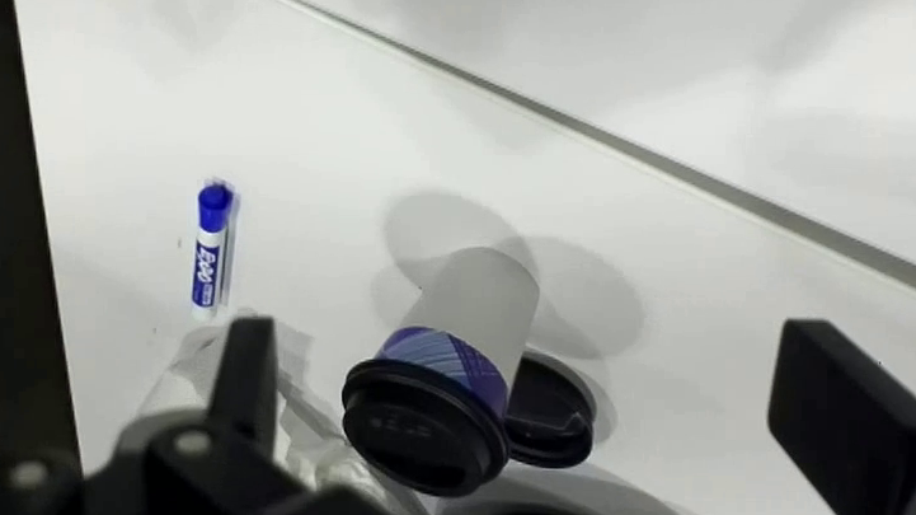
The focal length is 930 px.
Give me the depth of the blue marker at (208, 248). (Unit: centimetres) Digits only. 54.6
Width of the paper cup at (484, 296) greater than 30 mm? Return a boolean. True
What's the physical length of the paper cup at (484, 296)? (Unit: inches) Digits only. 4.6
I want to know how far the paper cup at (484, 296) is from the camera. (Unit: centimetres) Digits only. 43.8
